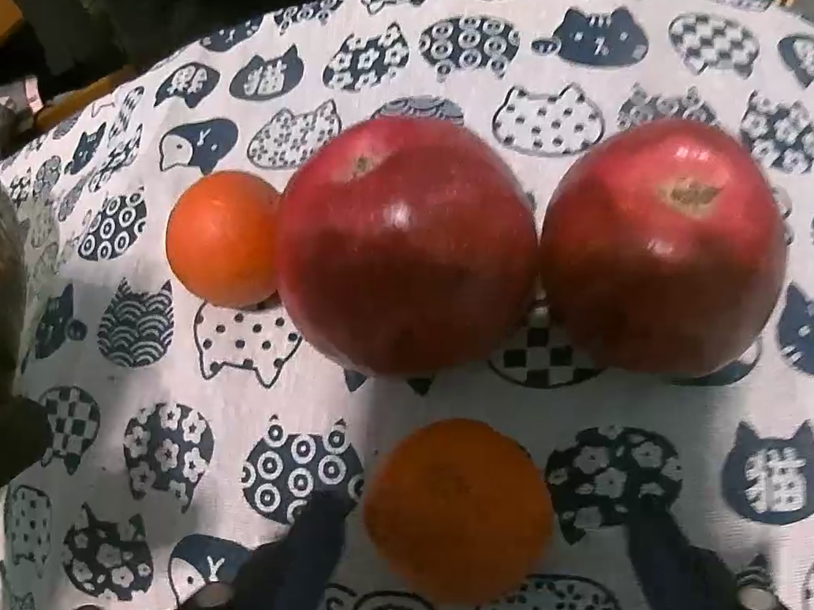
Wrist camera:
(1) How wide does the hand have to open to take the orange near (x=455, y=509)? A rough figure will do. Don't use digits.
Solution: Four centimetres
